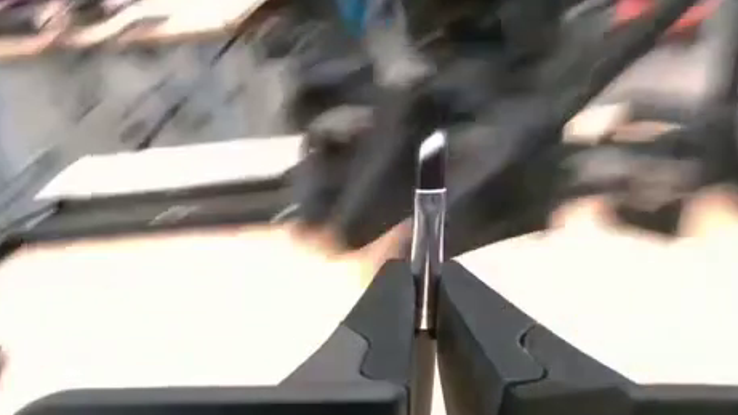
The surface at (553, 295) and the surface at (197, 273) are 0.314m apart.
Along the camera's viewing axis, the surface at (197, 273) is 0.485m out.
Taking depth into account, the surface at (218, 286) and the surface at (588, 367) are 0.436m apart.
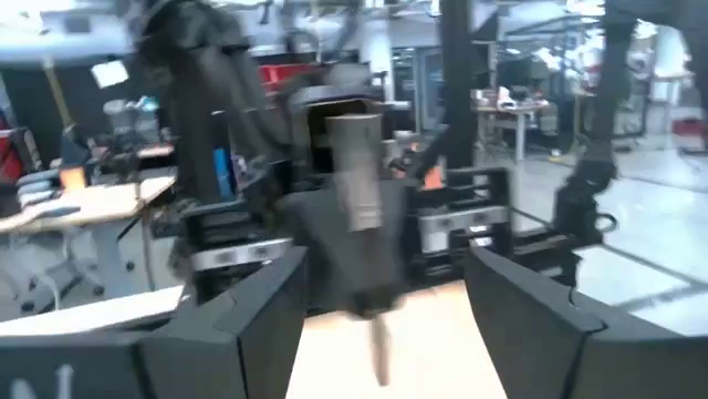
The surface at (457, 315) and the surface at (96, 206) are 1.636m apart.
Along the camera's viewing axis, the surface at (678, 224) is 2.720m out.
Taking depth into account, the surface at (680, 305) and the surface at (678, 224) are 1.247m apart.
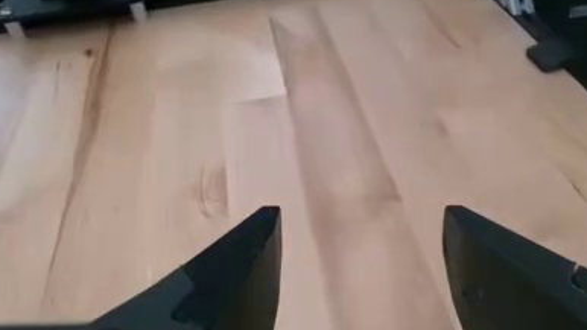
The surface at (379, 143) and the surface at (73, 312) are 0.186m apart.
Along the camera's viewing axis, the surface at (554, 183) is 0.263m out.
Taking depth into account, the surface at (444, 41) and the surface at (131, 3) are 0.267m apart.
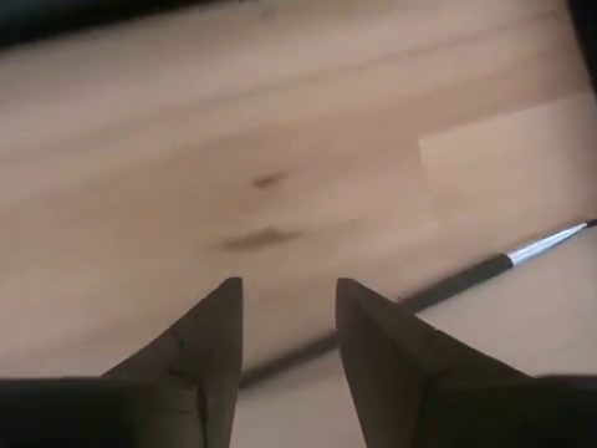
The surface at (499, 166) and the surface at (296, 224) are 0.076m apart.
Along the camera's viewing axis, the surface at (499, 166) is 0.151m out.
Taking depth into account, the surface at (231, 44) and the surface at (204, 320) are 0.100m apart.
